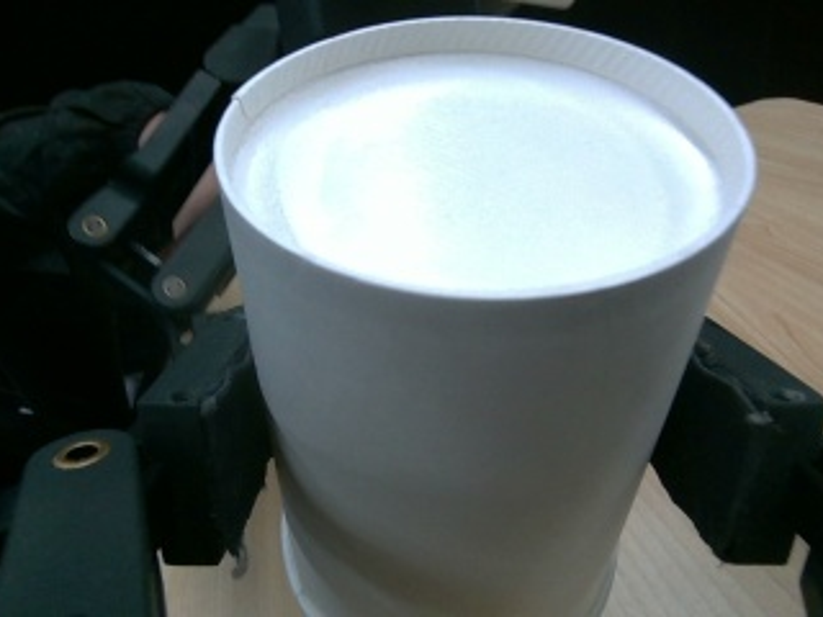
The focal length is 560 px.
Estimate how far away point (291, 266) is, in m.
0.050
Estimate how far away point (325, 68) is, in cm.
7.1
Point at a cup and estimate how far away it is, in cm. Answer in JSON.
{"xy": [469, 386], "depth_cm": 5.1}
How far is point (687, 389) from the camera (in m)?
0.076
